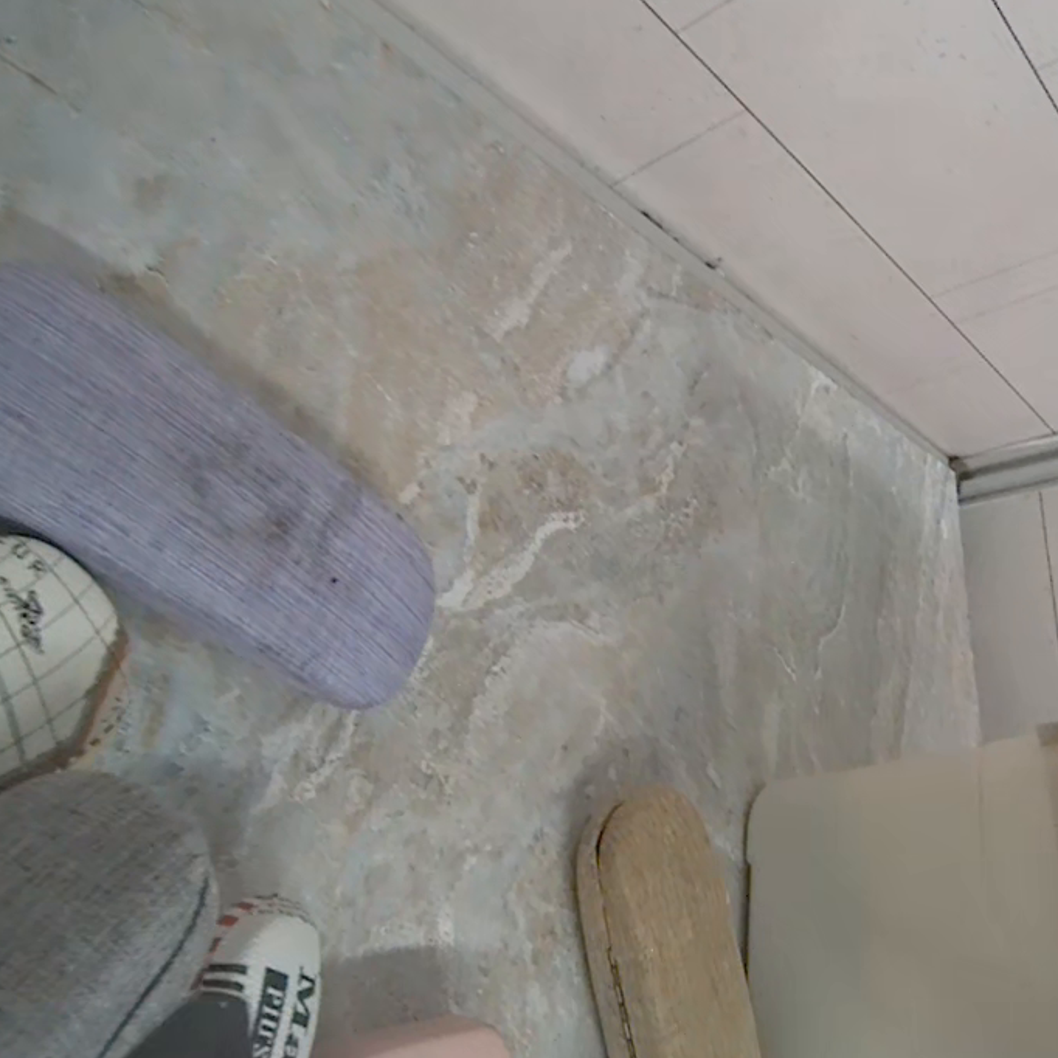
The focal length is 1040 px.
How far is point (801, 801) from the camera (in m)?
0.482
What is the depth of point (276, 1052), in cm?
24.5
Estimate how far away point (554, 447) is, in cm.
44.4
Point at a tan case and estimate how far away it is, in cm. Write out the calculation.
Pixel: (655, 908)
Endpoints: (604, 1032), (749, 1004)
Apparent size = √((749 - 604)² + (1032 - 1004)²) = 148 px
Physical size ≈ 5.9 cm
Distance from the camera = focal length × physical size / apparent size = 1040 × 5.9 / 148 = 41.5 cm
